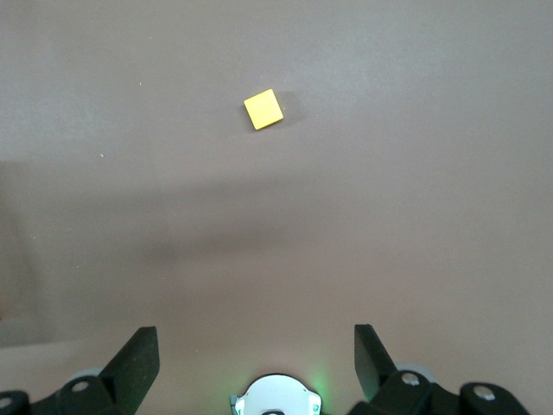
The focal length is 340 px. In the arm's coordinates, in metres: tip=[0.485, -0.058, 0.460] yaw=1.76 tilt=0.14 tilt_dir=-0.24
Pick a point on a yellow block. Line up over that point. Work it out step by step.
Yellow block: at (263, 110)
Going straight down, the gripper lands at: (284, 180)
Error right in the image ≈ -0.033 m
Error up in the image ≈ 0.122 m
Image right, in the arm's axes = (cos(yaw), sin(yaw)) = (cos(1.76), sin(1.76)) = (-0.188, 0.982)
Image up, in the arm's axes = (-sin(yaw), cos(yaw)) = (-0.982, -0.188)
Move = error right × image right + error up × image up = -0.033 × (-0.188, 0.982) + 0.122 × (-0.982, -0.188) = (-0.114, -0.055) m
Goal = tip + move = (0.485, -0.058) + (-0.114, -0.055) = (0.371, -0.113) m
Length of the move = √((-0.114)² + (-0.055)²) = 0.127 m
Lined up already (within 0.02 m)? 0.127 ≥ 0.02, so no
